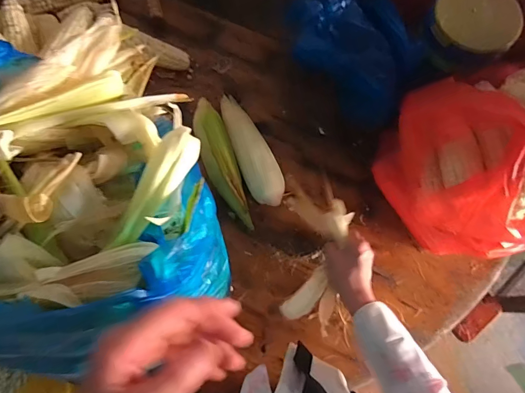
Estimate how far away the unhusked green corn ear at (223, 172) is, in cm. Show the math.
Edge pixels: (204, 97), (248, 229)
Actual size ~ 24.4 cm
Size in the image = sqrt((248 - 204)**2 + (229 - 97)**2) = 139 px
Focal length ~ 370 px
Depth = focal length * actual size / size in the image = 370 * 24.4 / 139 = 64.9 cm
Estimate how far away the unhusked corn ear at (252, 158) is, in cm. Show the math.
Edge pixels: (225, 95), (275, 206)
Actual size ~ 21.9 cm
Size in the image = sqrt((275 - 225)**2 + (206 - 95)**2) = 122 px
Depth = focal length * actual size / size in the image = 370 * 21.9 / 122 = 66.4 cm
